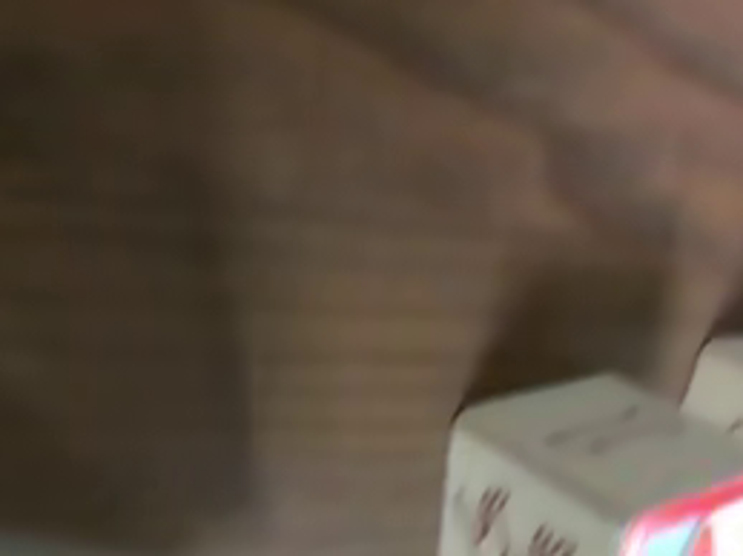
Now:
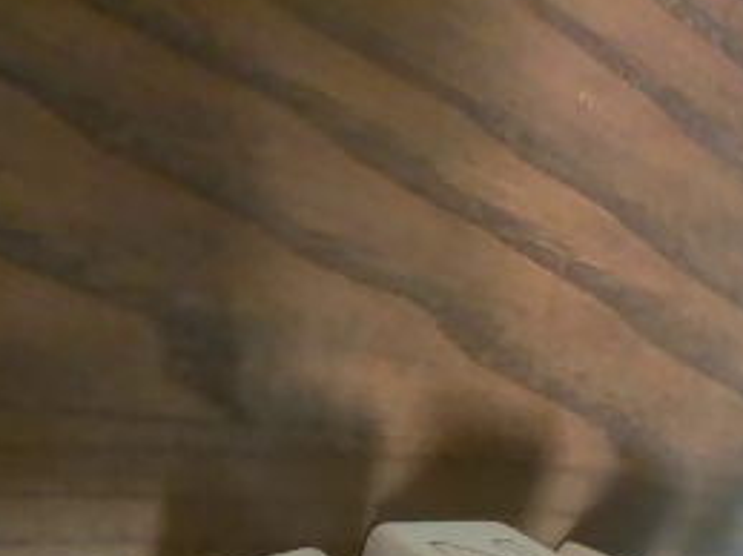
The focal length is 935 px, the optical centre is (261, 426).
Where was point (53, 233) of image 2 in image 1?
[465, 52]
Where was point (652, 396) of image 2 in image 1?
out of view
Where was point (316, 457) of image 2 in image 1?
[662, 272]
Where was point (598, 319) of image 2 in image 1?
out of view
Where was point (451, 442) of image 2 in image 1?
out of view
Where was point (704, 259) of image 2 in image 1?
out of view
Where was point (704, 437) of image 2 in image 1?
out of view
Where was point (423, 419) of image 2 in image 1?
out of view
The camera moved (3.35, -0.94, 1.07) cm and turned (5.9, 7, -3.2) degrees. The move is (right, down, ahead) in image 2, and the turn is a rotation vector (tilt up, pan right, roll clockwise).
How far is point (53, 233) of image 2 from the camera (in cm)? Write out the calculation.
Match in image 1: (465, 52)
Lens distortion: small
Without the rotation = (465, 52) rotated by (-5.9, -7, 3.2) degrees = (360, 174)
Shift in x = 360 − 53 = 307 px
Pixels from centre = 360 − 261 = 99 px
Depth = (focal length × move right − pixels from centre × move ahead) / shift = (935 × 3.35 − 99 × 1.07) / 307 = (3132.25 − 105.93) / 307 = 3026.32 / 307 = 9.9 cm
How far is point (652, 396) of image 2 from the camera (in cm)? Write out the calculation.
Match in image 1: out of view, so can't triangulate
Depth by eye ≈ 16.9 cm
